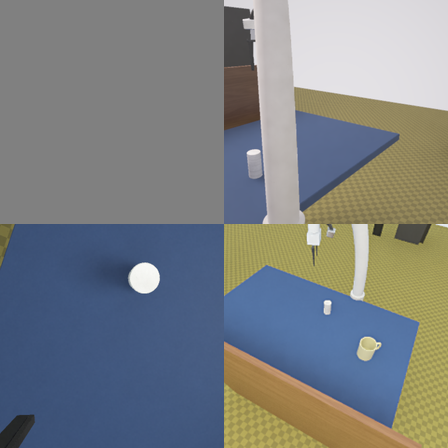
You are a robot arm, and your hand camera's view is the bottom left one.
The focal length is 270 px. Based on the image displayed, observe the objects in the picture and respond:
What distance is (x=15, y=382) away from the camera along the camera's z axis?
1.470 ft

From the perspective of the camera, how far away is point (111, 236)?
395mm

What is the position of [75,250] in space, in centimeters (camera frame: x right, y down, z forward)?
(-5.5, -12.9, 40.1)

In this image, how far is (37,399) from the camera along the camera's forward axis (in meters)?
0.453

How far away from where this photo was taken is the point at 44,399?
0.452 metres

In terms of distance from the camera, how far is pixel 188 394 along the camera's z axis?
0.442 m

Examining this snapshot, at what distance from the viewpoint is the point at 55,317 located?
42.3 centimetres

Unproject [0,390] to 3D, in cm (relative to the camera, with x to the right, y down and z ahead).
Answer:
(-18.1, 8.9, 45.2)

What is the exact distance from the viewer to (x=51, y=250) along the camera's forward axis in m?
0.403

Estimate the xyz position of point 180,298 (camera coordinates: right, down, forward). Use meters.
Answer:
(0.108, -0.059, 0.410)

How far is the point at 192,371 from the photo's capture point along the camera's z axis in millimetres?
434

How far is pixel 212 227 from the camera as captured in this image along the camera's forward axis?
386 millimetres
